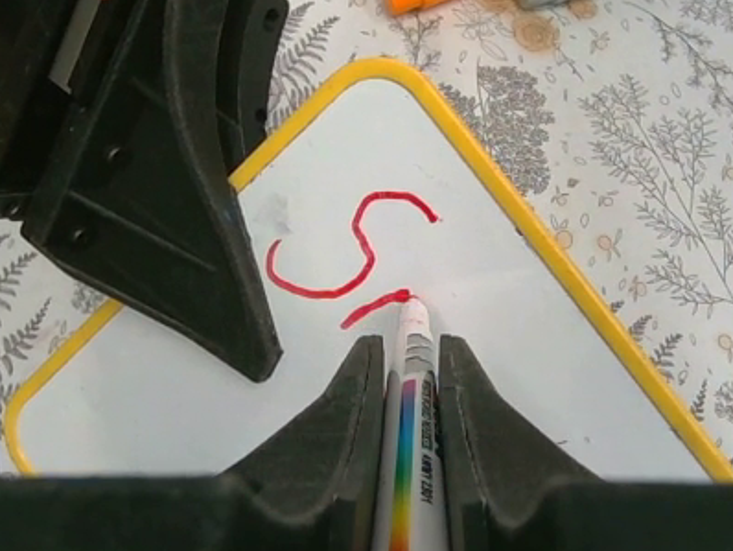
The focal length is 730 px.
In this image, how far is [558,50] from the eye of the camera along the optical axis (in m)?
0.454

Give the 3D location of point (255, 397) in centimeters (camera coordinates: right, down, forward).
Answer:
(-3.5, 3.8, 23.2)

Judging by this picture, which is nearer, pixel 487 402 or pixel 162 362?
pixel 487 402

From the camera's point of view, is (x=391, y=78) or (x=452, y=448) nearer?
(x=452, y=448)

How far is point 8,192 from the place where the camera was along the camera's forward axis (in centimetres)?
21.9

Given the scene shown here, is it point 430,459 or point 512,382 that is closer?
point 430,459

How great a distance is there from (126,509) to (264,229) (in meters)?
0.189

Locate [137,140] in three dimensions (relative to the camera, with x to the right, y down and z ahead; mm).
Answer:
(-67, -40, 217)

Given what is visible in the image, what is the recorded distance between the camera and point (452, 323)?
0.202 metres

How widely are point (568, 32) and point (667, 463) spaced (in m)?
0.345

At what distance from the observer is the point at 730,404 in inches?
15.31

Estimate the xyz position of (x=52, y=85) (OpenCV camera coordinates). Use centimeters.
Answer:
(-9.0, -5.4, 21.2)

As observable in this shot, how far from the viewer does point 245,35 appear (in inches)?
8.83

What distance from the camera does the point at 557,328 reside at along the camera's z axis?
7.52 inches

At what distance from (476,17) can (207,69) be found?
0.971 ft

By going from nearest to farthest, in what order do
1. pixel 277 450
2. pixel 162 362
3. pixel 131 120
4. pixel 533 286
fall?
pixel 277 450 < pixel 533 286 < pixel 131 120 < pixel 162 362

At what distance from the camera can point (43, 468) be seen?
0.883 feet

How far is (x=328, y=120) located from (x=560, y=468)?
0.475 ft

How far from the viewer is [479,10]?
46.2 centimetres

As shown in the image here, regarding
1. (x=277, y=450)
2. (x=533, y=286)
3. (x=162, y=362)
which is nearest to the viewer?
(x=277, y=450)

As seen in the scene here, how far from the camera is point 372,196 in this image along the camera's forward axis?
206mm

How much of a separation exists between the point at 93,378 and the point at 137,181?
77 mm

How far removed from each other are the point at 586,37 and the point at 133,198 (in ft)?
1.120
